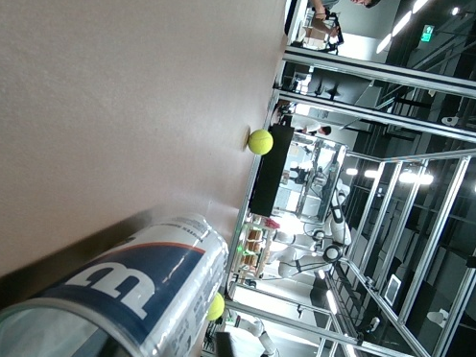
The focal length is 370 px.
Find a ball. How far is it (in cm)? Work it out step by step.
Pixel: (260, 139)
Endpoints: (251, 151), (269, 133)
Size in the image = sqrt((269 - 251)^2 + (151 - 133)^2) = 25 px
Real size: about 6.6 cm
Distance from the camera = focal length * real size / size in the image = 370 * 6.6 / 25 = 97.7 cm
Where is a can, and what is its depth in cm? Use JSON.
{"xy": [145, 293], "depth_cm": 15.9}
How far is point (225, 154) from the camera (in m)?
0.652
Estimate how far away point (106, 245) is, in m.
0.241
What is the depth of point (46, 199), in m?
0.161
